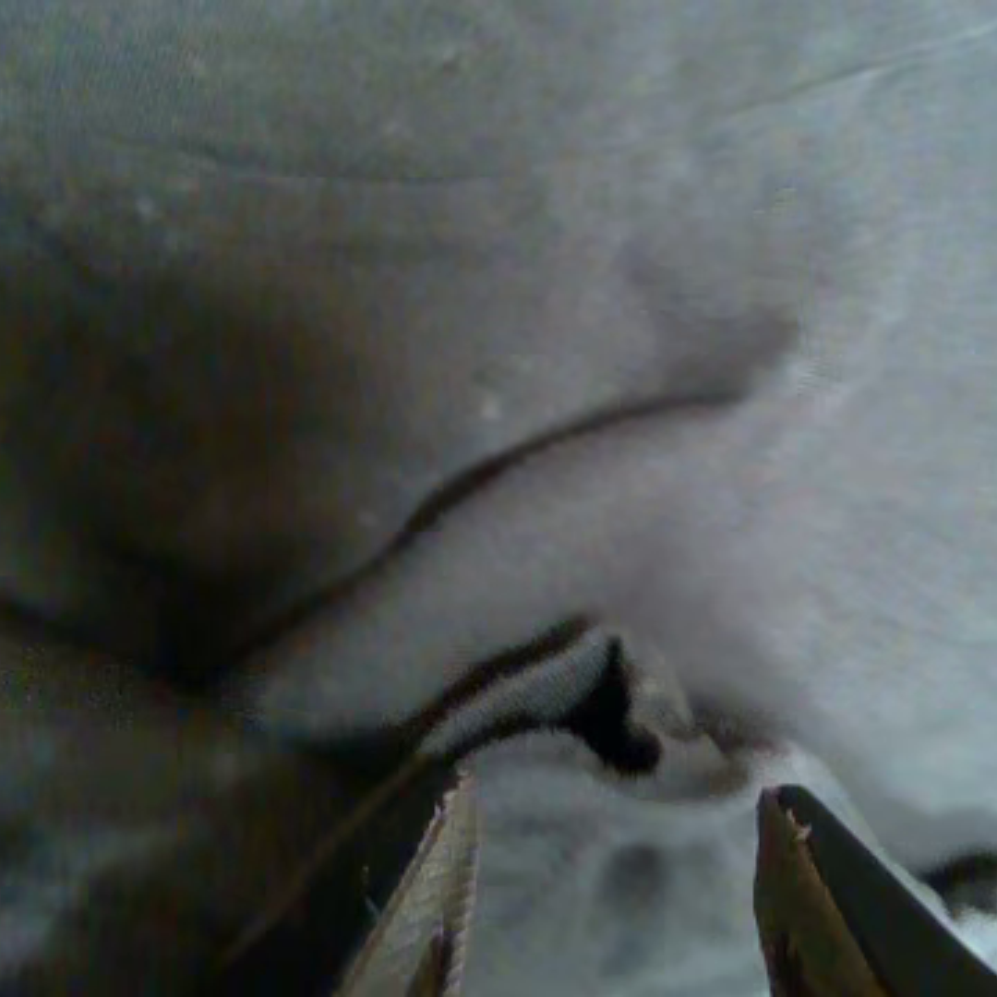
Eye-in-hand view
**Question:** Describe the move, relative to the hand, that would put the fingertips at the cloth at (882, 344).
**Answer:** That's 0.039 m to the right, 0.034 m up and 0.059 m forward.

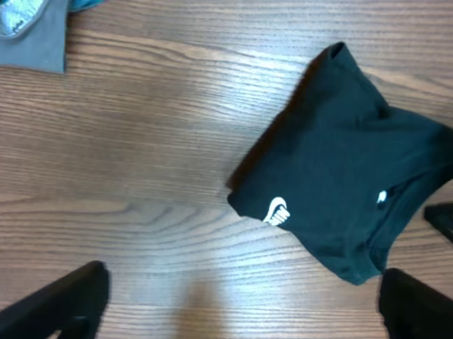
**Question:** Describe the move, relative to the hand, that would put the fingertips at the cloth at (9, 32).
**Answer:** That's 0.159 m to the left, 0.066 m up and 0.154 m forward.

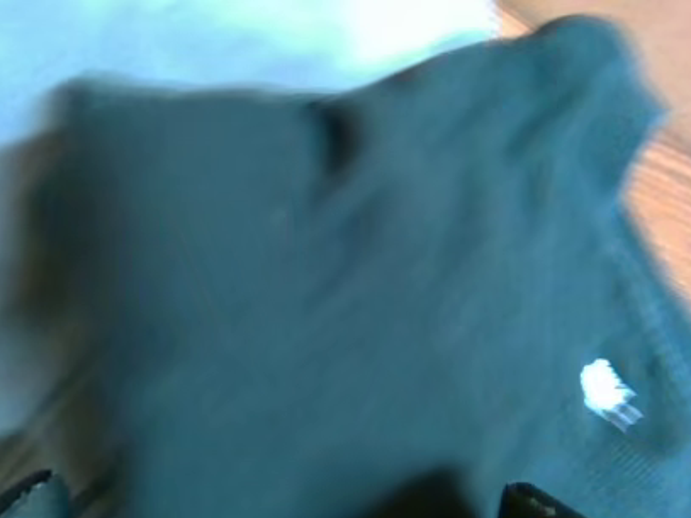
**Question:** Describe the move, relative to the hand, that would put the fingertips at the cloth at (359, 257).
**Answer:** That's 0.016 m to the right, 0.031 m up and 0.036 m forward.

